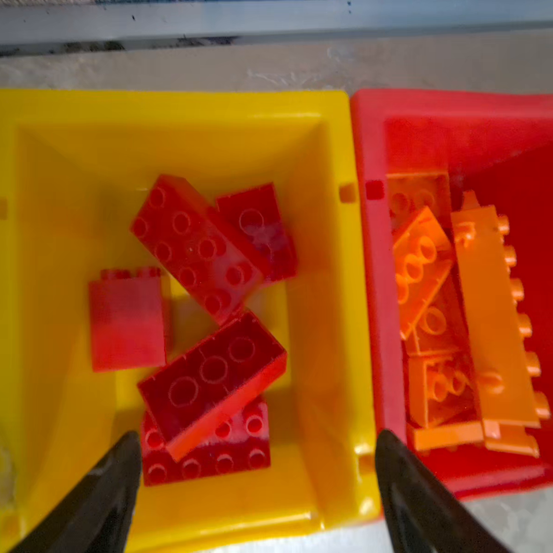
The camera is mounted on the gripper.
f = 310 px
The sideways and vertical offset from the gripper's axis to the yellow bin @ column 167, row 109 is 2.7 centimetres to the left and 8.5 centimetres up.
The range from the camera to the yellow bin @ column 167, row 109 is 10.1 centimetres.
